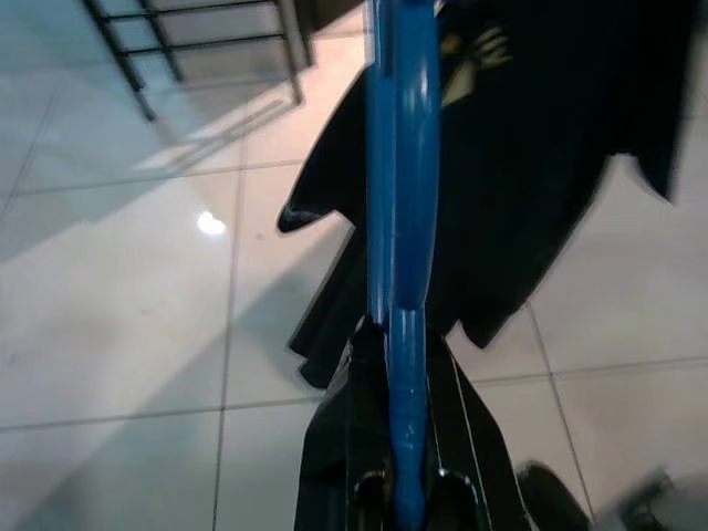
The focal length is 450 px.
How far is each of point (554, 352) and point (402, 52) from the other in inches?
31.52

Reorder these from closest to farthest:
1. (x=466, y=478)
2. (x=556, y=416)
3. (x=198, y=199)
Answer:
(x=466, y=478), (x=556, y=416), (x=198, y=199)

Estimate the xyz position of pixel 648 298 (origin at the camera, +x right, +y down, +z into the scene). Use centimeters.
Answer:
(52.7, 5.9, 80.7)

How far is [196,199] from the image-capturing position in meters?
0.948

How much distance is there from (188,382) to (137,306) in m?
0.184

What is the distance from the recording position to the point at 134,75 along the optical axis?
39.53 inches

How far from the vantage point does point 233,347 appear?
0.793m

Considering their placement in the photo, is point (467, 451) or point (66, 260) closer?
point (467, 451)

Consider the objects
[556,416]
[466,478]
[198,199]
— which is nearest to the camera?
[466,478]

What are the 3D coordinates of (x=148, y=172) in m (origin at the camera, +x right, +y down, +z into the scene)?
(-0.468, -0.210, 0.998)

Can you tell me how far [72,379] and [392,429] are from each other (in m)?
0.899

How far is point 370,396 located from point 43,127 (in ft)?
4.421

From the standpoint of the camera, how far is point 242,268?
0.862 metres

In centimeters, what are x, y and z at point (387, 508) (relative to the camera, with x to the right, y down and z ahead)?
(0.4, 3.5, 6.5)

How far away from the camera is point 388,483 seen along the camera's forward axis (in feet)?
0.210

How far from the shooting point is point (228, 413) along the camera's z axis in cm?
74.5

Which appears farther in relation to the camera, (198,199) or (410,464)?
(198,199)

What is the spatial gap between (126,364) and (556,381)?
0.745m

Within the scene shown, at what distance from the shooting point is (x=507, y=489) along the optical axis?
6.2cm

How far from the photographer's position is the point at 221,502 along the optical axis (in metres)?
0.682

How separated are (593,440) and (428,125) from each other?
784 mm

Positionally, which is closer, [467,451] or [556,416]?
[467,451]

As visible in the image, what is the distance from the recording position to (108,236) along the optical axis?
0.914 meters
